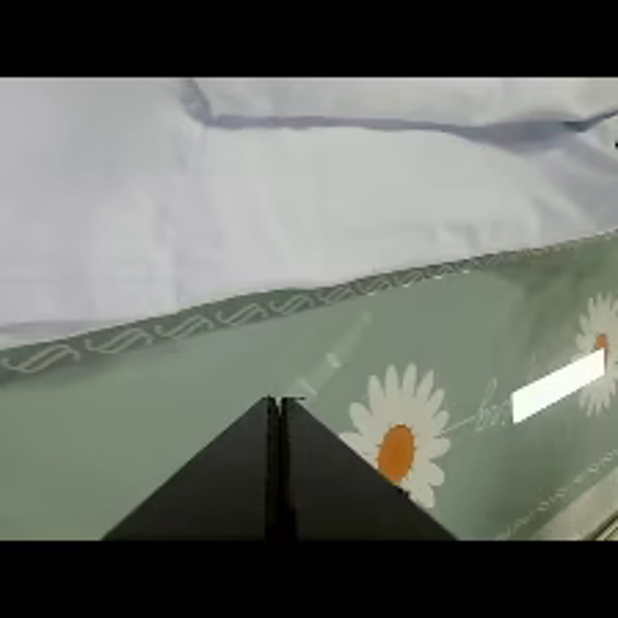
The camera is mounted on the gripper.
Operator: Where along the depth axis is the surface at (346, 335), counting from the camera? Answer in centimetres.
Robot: 40.1
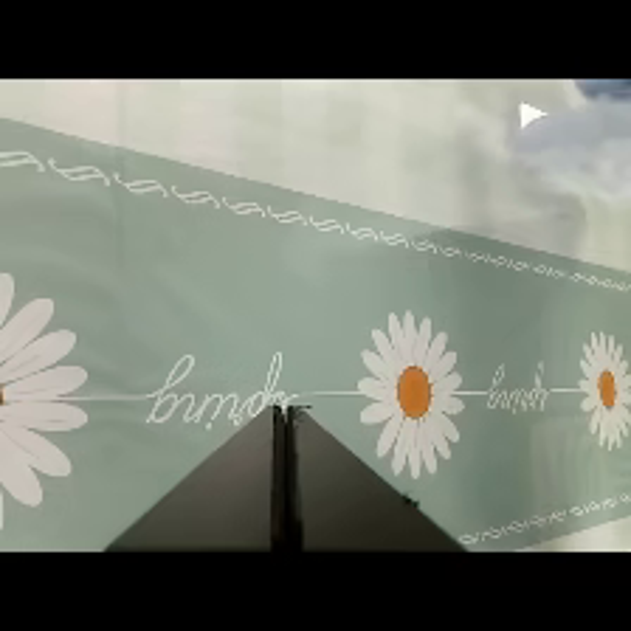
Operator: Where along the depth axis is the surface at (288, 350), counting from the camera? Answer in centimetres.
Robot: 42.6
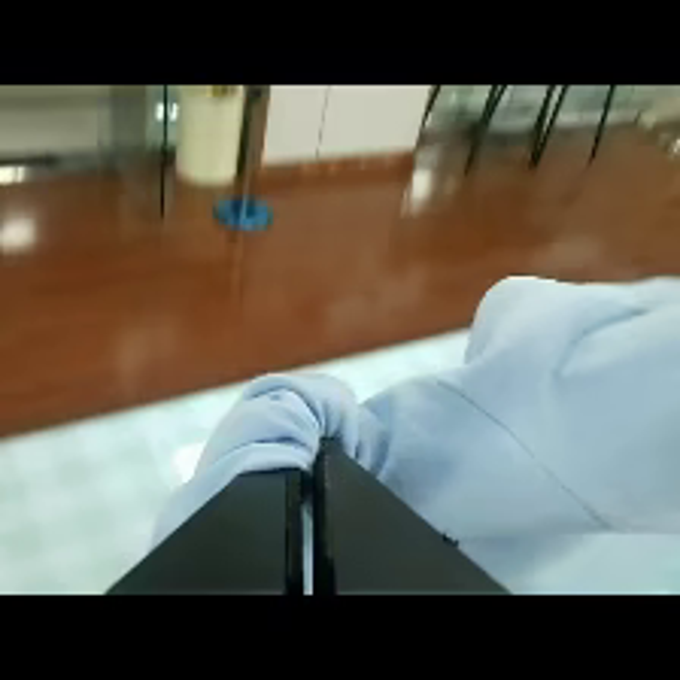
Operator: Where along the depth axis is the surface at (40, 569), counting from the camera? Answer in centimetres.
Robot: 76.6
